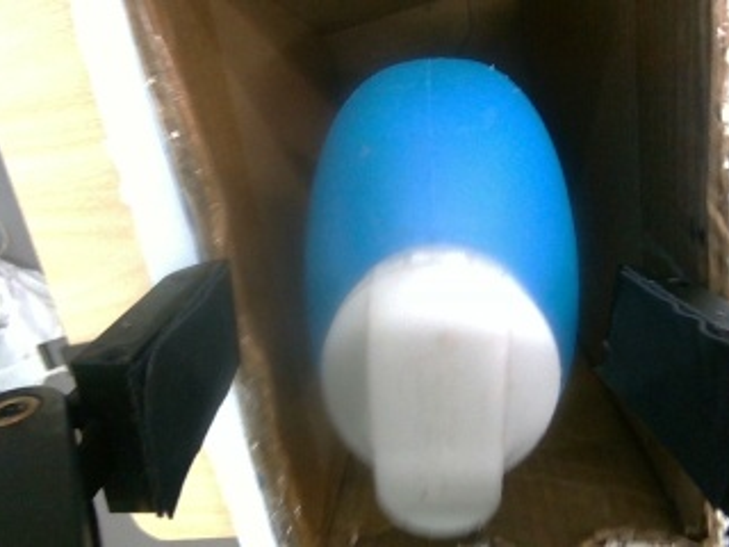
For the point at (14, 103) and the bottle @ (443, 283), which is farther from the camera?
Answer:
The point at (14, 103).
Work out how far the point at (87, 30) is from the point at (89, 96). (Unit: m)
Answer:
About 0.04 metres.
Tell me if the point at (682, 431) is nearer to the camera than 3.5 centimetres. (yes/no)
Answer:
No.
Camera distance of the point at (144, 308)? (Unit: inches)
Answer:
About 3 inches.
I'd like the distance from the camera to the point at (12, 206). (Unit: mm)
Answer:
About 1051 millimetres.
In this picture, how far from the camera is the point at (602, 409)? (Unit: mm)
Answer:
About 142 millimetres.
